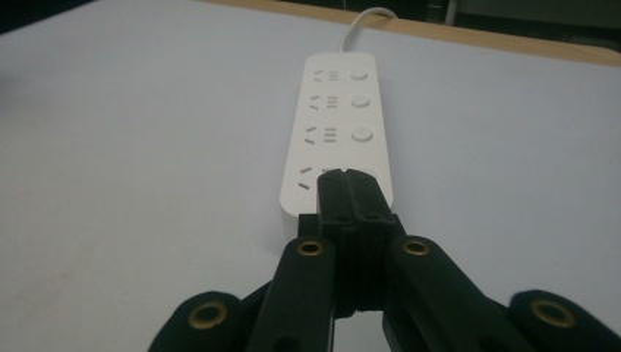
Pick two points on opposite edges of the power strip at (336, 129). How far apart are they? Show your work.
True size ≈ 6.9 cm
Endpoints: (290, 134), (384, 124)
Size in pixels = √((384 - 290)² + (134 - 124)²) = 95 px
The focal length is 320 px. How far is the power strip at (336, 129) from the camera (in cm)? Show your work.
Depth = focal length × true size / size in pixels = 320 × 6.9 / 95 = 23.2 cm
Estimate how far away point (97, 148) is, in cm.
28.3
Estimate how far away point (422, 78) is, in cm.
33.4
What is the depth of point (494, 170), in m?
0.237
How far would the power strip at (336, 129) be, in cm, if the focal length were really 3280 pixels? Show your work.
Depth = focal length × true size / size in pixels = 3280 × 6.9 / 95 = 238.2 cm
